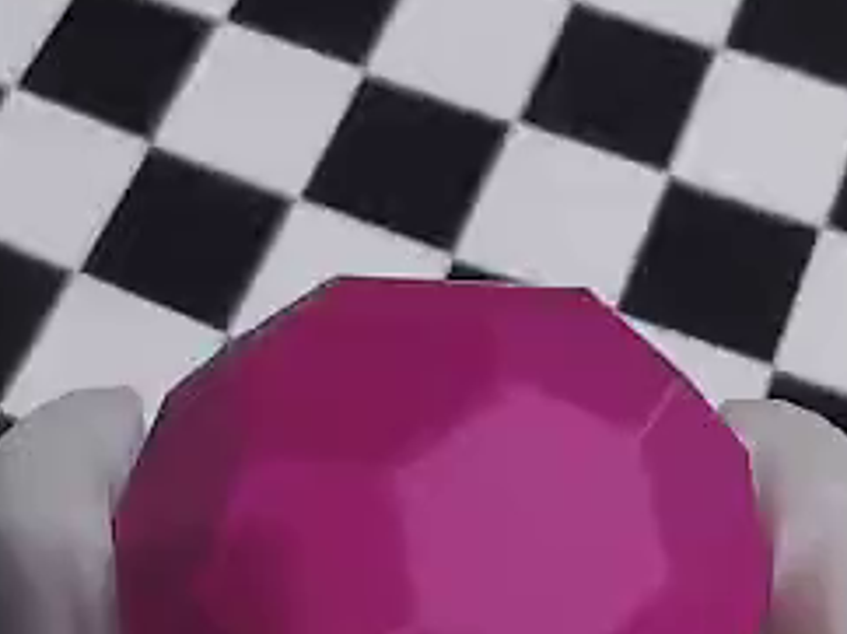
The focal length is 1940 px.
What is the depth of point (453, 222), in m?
0.231
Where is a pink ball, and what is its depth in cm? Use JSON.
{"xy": [446, 551], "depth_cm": 9.2}
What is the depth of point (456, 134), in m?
0.238
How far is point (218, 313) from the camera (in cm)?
22.3
